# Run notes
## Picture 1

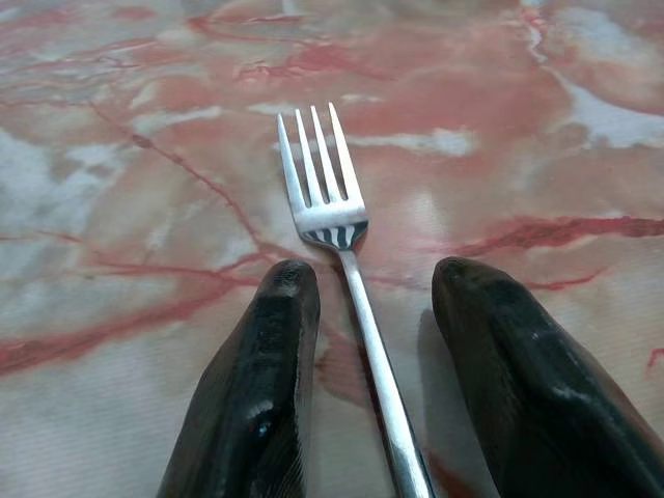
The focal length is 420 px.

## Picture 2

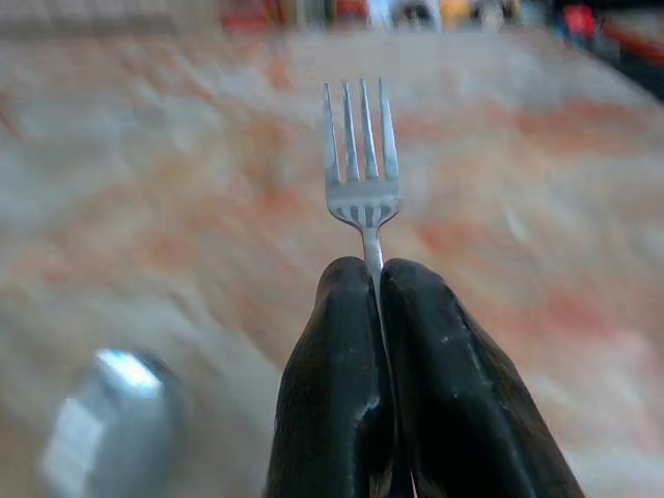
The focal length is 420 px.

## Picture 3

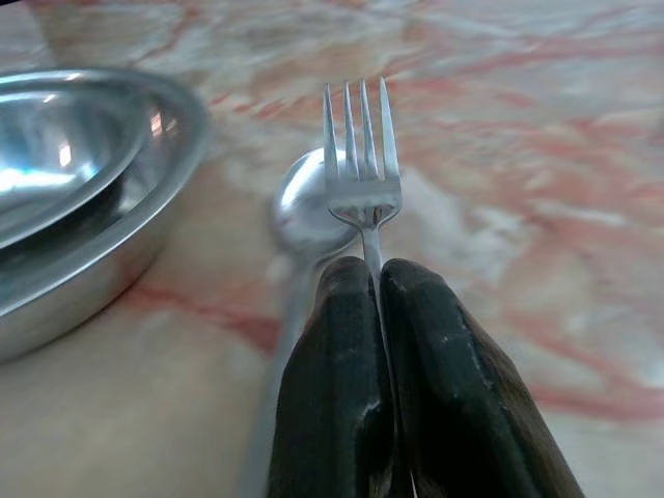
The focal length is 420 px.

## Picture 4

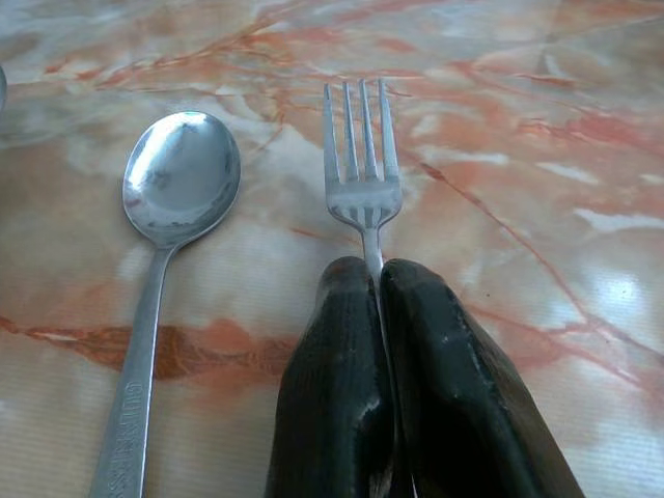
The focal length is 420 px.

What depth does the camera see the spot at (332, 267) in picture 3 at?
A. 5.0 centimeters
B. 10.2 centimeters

B

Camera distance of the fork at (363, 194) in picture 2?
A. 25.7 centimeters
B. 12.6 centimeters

B

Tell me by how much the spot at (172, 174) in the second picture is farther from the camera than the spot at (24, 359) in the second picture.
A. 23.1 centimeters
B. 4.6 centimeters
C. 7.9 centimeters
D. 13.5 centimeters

D

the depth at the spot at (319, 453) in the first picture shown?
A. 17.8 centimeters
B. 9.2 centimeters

B

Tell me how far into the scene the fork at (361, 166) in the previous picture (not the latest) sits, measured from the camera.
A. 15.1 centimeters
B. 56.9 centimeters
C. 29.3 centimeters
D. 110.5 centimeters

A

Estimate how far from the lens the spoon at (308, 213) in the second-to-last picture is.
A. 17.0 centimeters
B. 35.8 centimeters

A

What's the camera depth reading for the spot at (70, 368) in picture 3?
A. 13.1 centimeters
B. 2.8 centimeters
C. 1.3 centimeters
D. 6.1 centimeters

A

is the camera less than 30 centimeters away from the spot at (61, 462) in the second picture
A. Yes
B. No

A

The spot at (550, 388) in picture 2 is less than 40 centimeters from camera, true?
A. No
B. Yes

B

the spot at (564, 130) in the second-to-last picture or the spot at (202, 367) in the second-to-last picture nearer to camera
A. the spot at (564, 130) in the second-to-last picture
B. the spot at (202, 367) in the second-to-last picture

B

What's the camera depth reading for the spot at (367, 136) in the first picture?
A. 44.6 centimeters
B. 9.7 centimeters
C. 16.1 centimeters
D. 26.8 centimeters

C

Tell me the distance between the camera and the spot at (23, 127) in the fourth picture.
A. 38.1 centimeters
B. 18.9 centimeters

B

